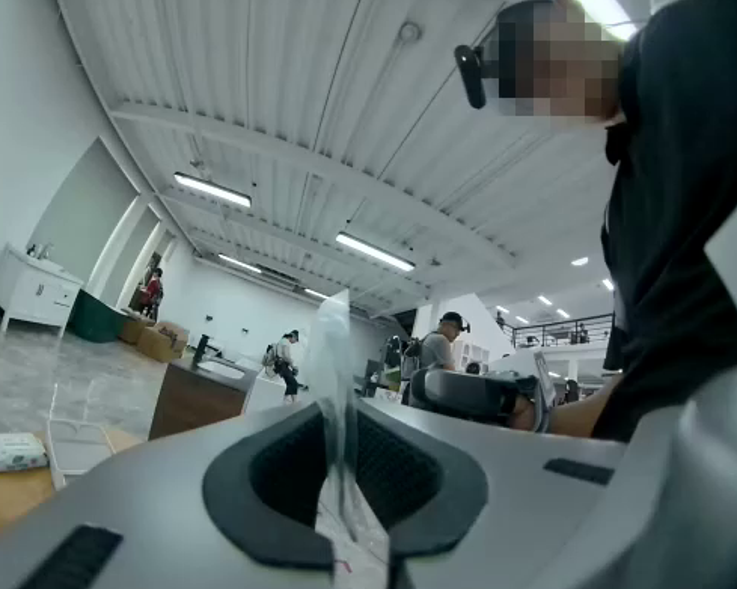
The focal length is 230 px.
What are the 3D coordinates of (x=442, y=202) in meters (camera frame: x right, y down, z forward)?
(0.864, -1.049, 2.504)

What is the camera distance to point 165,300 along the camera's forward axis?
12.673ft

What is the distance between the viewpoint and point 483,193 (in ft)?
7.268

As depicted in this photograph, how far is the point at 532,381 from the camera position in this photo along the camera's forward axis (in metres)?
0.200

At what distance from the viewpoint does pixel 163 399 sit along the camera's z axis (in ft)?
2.977

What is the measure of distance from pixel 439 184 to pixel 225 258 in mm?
4508

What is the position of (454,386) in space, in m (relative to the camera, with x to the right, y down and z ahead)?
(0.076, 0.080, 0.190)

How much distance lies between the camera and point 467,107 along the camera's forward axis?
4.672 ft

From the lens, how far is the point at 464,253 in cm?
331.4

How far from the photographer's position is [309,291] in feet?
16.582

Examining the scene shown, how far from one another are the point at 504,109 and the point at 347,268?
3806 mm

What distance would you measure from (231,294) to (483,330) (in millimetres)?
5485

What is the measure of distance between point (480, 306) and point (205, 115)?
555.2cm

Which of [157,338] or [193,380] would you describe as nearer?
[193,380]

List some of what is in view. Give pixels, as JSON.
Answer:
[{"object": "open box", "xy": [79, 431]}]

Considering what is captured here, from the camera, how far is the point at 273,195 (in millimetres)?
2990

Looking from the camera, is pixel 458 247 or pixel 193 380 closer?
pixel 193 380

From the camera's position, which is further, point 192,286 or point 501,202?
point 192,286
